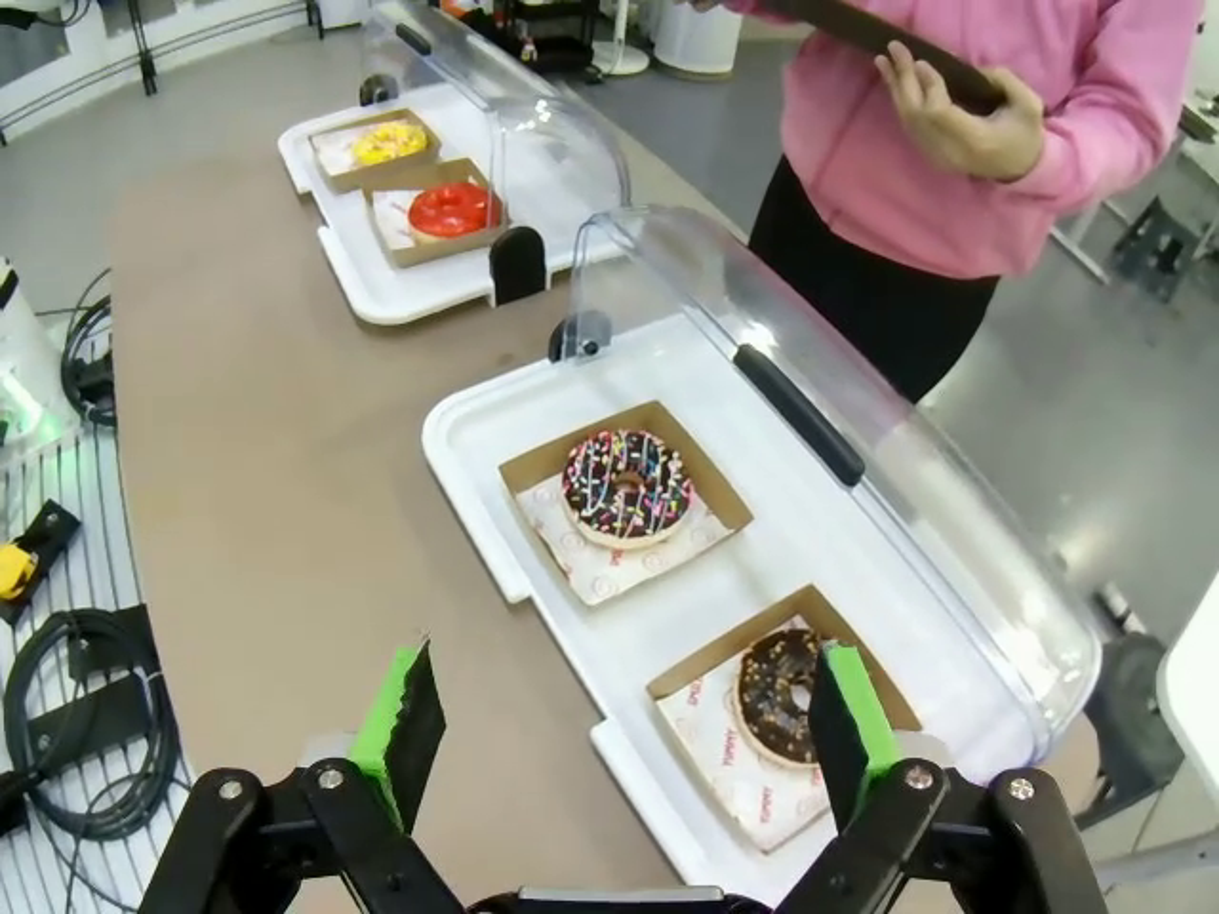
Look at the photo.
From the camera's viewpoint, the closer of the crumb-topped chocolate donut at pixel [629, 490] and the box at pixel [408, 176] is the crumb-topped chocolate donut.
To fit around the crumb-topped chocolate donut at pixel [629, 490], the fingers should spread 0.093 meters.
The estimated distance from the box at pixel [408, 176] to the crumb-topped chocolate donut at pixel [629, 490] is 0.494 meters.
